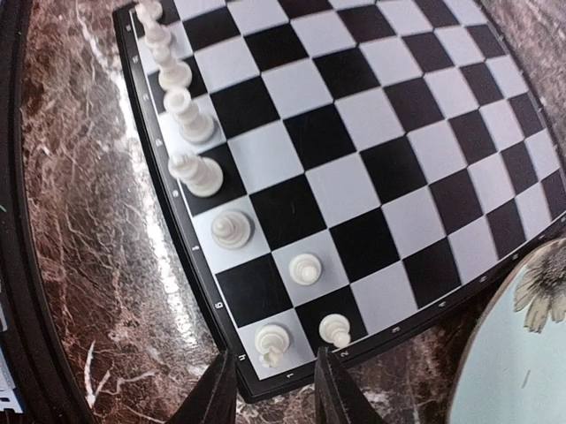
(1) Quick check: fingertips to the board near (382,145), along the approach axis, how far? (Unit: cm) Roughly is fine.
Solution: 10cm
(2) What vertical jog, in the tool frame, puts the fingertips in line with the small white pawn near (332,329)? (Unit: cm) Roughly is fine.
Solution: down: 3cm
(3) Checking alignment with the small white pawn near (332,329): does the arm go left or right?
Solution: right
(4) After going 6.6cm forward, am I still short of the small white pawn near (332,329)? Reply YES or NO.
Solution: NO
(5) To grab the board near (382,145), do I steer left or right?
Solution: right
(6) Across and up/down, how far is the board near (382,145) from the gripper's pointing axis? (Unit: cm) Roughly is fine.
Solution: right: 6cm; up: 5cm
